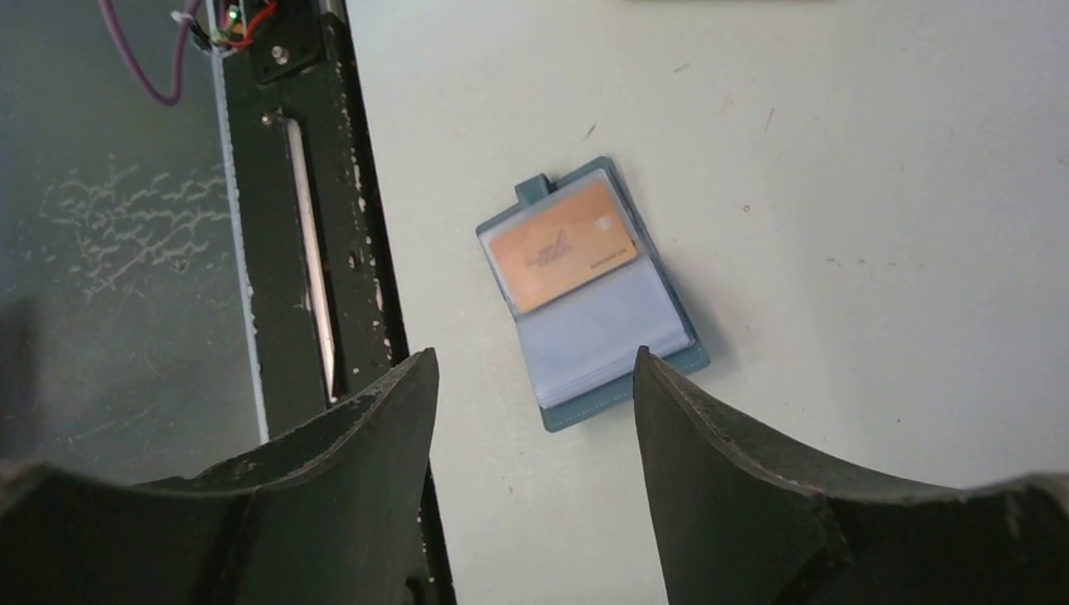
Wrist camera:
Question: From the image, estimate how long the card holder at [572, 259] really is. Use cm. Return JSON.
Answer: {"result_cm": 16}

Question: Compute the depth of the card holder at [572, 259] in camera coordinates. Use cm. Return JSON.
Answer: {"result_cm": 35}

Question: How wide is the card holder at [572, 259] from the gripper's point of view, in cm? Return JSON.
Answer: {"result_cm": 10}

